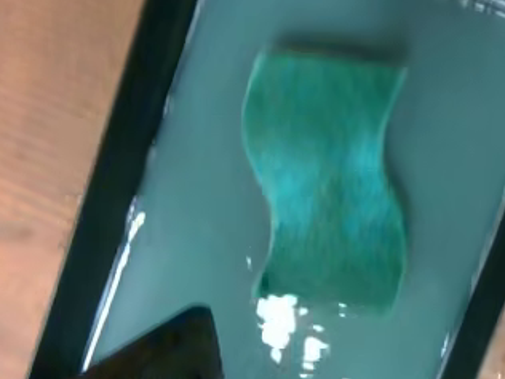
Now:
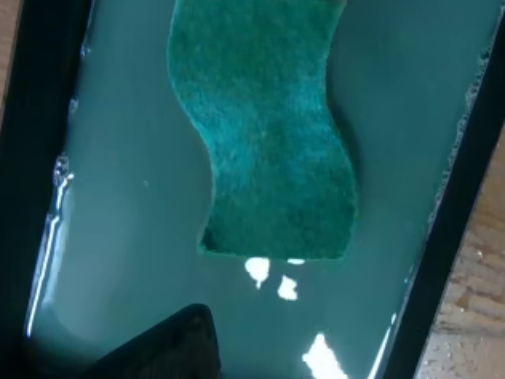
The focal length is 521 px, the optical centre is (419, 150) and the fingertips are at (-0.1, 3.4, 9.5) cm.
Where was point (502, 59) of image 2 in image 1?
out of view
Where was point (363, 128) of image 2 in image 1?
[415, 190]
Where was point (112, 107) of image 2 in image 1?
[186, 159]
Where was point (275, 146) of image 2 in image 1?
[333, 202]
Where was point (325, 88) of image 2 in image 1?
[382, 150]
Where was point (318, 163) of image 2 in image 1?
[372, 220]
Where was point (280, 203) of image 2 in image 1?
[333, 257]
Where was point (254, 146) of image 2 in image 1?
[314, 200]
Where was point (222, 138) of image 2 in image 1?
[285, 192]
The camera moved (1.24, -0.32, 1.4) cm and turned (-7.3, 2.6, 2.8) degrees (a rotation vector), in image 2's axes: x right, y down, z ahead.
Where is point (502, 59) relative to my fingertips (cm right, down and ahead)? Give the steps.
In image 1: out of view, so can't triangulate
Depth: about 23.8 cm
Right of the camera = (x - centre x) * depth / focal length = (502 - 419) * 23.8 / 521 = 3.8 cm
Down from the camera = (y - centre y) * depth / focal length = (59 - 150) * 23.8 / 521 = -4.2 cm
From the fingertips = (right, down, depth) - fingertips = (3.8, -4.2, 23.8) - (-0.1, 3.4, 9.5) = (3.9, -7.6, 14.3) cm
Would the fingertips close on that exact spot? no
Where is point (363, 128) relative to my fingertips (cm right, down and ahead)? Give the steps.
In image 1: (415, 190)
Lens distortion: small
Corrected for the turn = (415, 190) rotated by (7.3, -2.6, -2.8) degrees = (392, 124)
Shift in x = 392 - 363 = 29 px
Pixels from centre = 392 - 419 = -27 px
Depth = (focal length * move right - pixels from centre * move ahead) / shift = (521 * 1.24 - (-27) * 1.4) / 29 = (646.04 - (-37.8)) / 29 = 683.84 / 29 = 23.6 cm
Right of the camera = (x - centre x) * depth / focal length = (363 - 419) * 23.6 / 521 = -2.5 cm
Down from the camera = (y - centre y) * depth / focal length = (128 - 150) * 23.6 / 521 = -1.0 cm
From the fingertips = (right, down, depth) - fingertips = (-2.5, -1.0, 23.6) - (-0.1, 3.4, 9.5) = (-2.4, -4.4, 14.1) cm
Would the fingertips close on that exact spot? no
